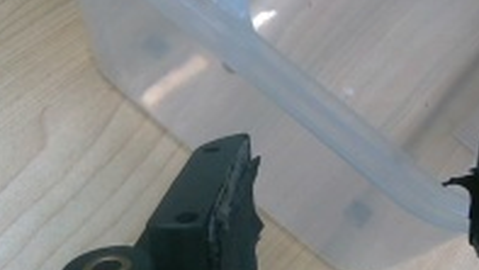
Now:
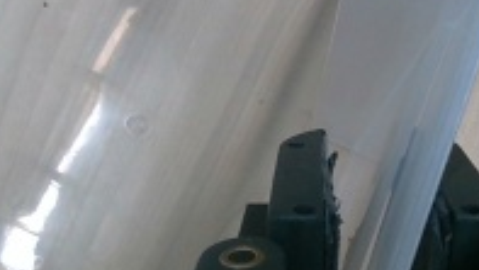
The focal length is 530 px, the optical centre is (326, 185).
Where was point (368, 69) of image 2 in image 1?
out of view
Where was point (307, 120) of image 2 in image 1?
[452, 126]
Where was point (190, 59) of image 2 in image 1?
[387, 67]
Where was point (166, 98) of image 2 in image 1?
[368, 84]
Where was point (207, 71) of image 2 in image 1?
[396, 78]
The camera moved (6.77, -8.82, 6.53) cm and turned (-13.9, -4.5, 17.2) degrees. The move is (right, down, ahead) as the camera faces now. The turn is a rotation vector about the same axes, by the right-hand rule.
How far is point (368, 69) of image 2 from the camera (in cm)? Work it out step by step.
In image 1: out of view, so can't triangulate
Estimated depth ≈ 9.6 cm
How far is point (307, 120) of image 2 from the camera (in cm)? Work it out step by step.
In image 1: (452, 126)
Lens distortion: small
With the camera's turn undone = (452, 126) rotated by (13.9, 4.5, -17.2) degrees = (461, -57)
Parallax in y = -57 − 120 = -177 px
Pixels from centre = -57 − 185 = -242 px
Depth = (focal length × move down − pixels from centre × move ahead) ÷ parallax = (530 × (-8.82) − (-242) × 6.53) ÷ (-177) = (-4674.6 − (-1580.26)) ÷ (-177) = -3094.34 ÷ (-177) = 17.5 cm
